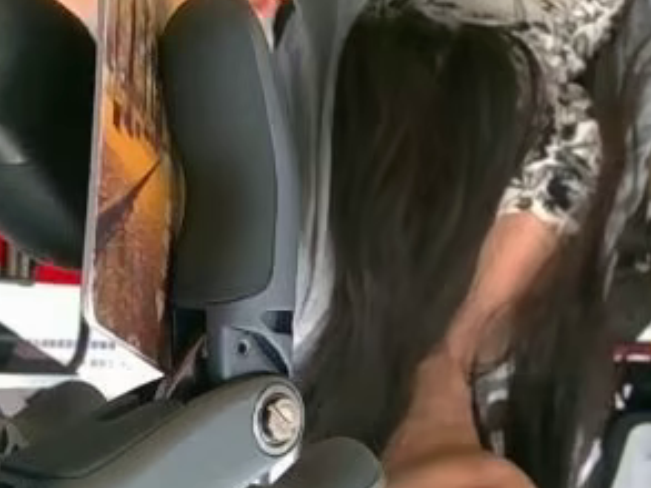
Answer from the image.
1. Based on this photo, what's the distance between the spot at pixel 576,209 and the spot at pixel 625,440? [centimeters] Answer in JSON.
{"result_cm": 112.7}
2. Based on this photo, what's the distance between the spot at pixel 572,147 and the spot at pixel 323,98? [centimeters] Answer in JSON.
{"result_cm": 22.3}
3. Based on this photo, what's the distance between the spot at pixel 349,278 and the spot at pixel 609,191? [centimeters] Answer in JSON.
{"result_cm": 24.6}
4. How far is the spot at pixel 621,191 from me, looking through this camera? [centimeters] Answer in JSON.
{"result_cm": 86.9}
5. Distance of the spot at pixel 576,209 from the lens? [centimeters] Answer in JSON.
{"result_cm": 83.1}
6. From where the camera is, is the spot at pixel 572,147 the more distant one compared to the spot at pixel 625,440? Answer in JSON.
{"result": false}
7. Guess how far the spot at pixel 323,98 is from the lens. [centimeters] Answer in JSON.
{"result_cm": 72.2}
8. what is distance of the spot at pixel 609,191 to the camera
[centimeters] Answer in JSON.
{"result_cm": 84.9}
